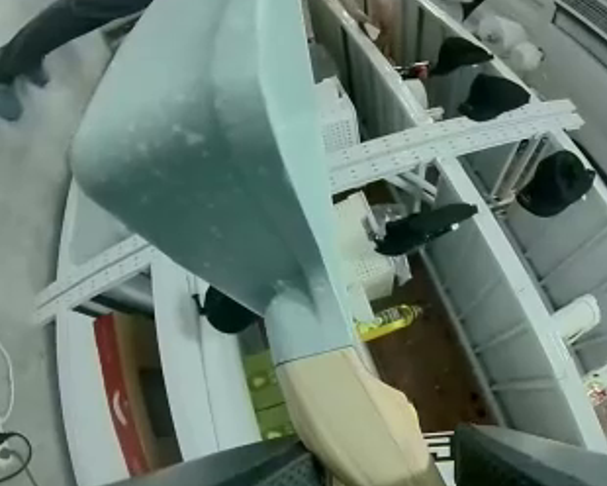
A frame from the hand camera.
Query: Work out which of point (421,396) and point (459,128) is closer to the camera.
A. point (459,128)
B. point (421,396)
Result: A
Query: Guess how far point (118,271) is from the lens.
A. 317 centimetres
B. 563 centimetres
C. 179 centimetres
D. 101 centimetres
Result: D
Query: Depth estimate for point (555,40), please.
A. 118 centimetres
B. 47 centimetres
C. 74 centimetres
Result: A
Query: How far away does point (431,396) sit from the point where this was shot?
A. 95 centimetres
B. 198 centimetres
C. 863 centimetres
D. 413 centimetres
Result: A
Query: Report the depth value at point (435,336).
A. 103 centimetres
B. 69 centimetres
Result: A
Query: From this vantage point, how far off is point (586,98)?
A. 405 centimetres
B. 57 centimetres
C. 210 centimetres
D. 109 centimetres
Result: D
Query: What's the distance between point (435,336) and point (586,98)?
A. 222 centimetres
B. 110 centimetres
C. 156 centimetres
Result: C
